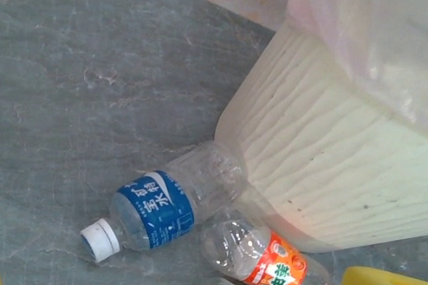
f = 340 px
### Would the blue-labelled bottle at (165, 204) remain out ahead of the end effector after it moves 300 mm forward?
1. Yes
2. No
2

